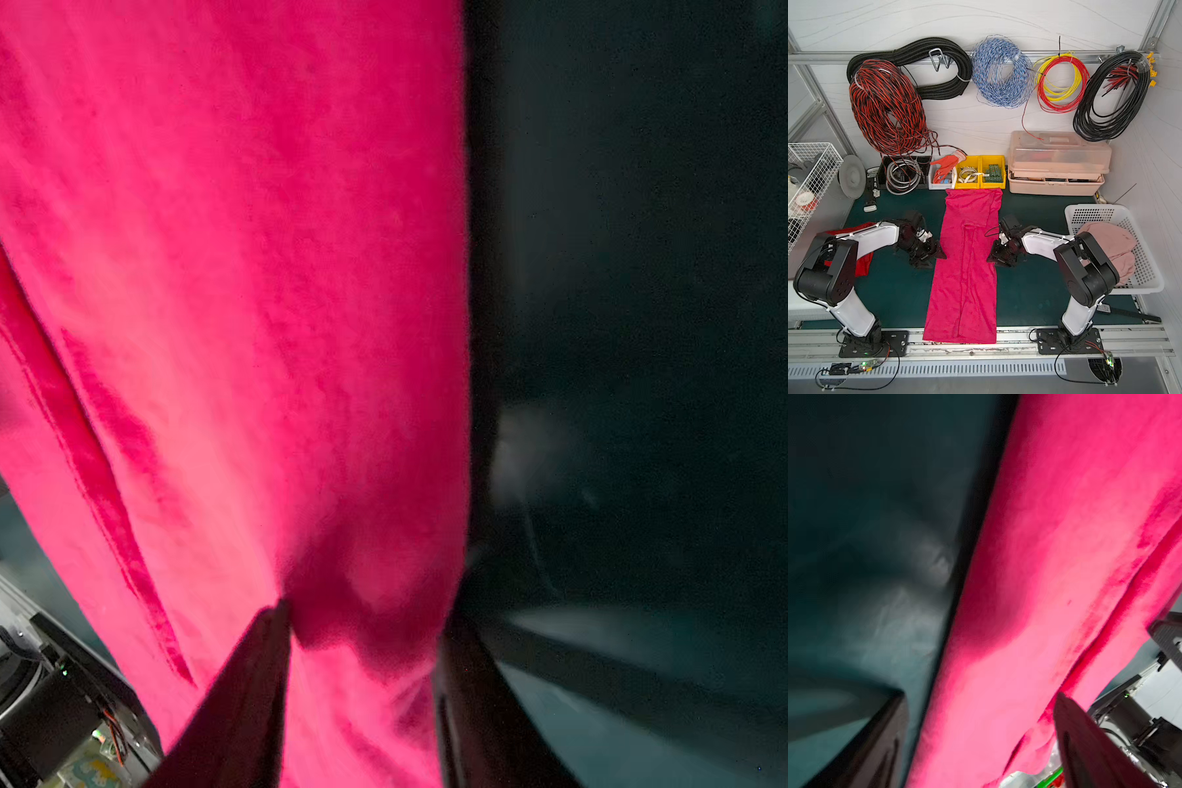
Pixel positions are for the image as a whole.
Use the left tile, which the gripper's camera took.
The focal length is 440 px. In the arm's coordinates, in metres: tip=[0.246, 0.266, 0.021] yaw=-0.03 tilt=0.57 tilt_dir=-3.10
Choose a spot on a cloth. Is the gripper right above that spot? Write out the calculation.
Cloth: pixel (216, 340)
Spot straight below the gripper: (343, 639)
Error right in the image ~ -0.029 m
Error up in the image ~ 0.058 m
Image right, in the arm's axes = (cos(yaw), sin(yaw)) = (cos(-0.03), sin(-0.03)) = (1.000, -0.030)
Image up, in the arm's axes = (-sin(yaw), cos(yaw)) = (0.030, 1.000)
Move = error right * image right + error up * image up = -0.029 * (1.000, -0.030) + 0.058 * (0.030, 1.000) = (-0.027, 0.059) m
Target = tip + move = (0.246, 0.266) + (-0.027, 0.059) = (0.219, 0.325) m
Distance to move = sqrt((-0.027)**2 + 0.059**2) = 0.065 m
Lined up (within 0.02 m)? 0.065 >= 0.02, so no
